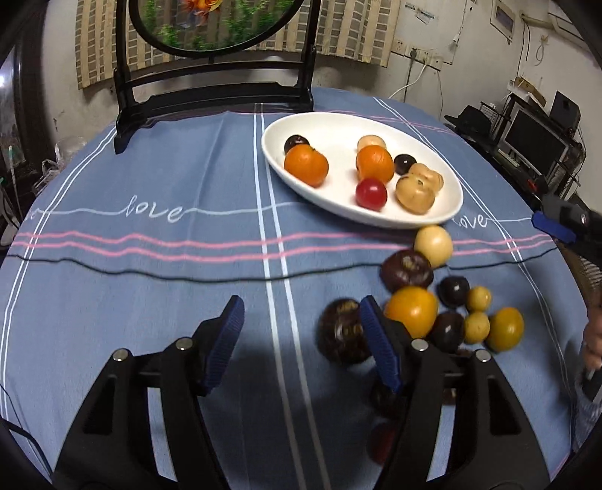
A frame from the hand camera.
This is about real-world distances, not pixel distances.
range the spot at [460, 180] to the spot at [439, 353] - 0.336 metres
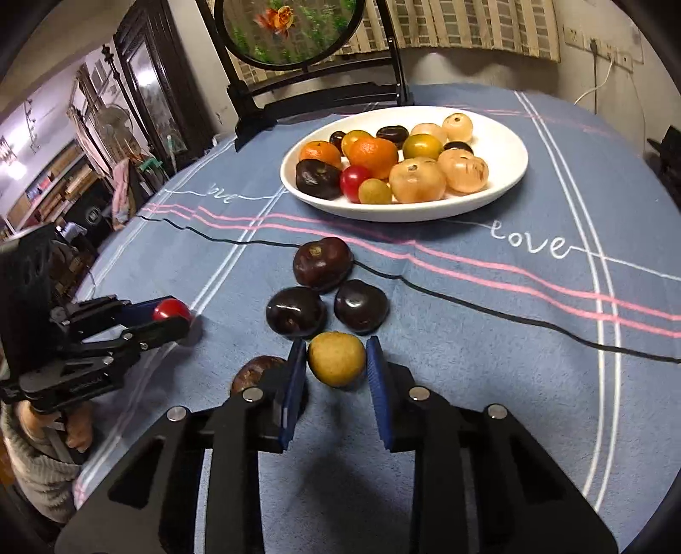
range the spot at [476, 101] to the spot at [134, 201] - 2.129 metres
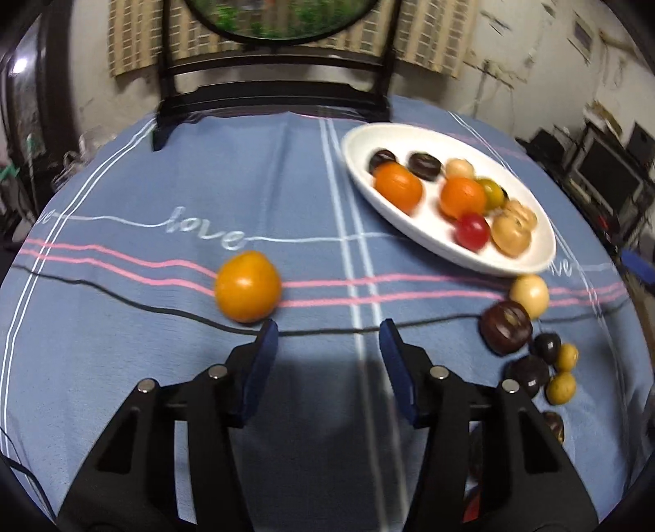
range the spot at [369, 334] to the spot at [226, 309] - 0.081 metres
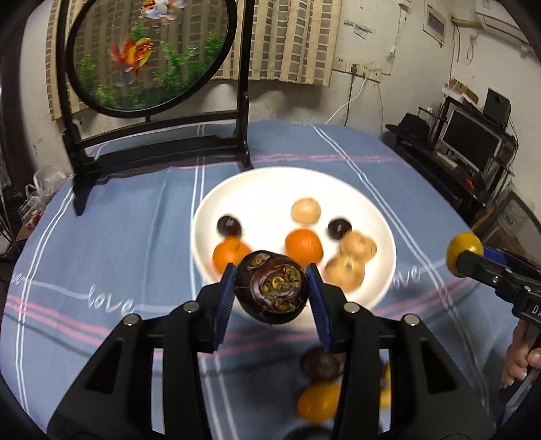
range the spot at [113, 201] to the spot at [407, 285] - 0.471 metres
